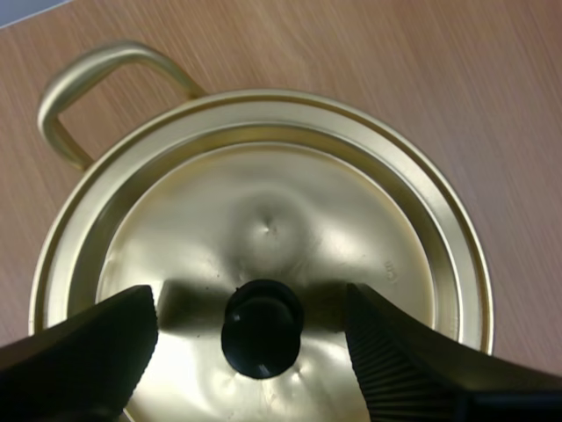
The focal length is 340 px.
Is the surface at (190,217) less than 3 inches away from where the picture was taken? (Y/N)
N
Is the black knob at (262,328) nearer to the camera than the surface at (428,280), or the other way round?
The nearer one is the black knob at (262,328).
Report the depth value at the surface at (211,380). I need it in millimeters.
Its depth is about 137 millimeters.
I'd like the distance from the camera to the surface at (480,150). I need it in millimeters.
The camera is 235 millimeters from the surface at (480,150).
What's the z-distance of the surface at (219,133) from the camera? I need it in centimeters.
Maybe 13.7 centimeters.
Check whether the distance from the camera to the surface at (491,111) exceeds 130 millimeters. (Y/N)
Y
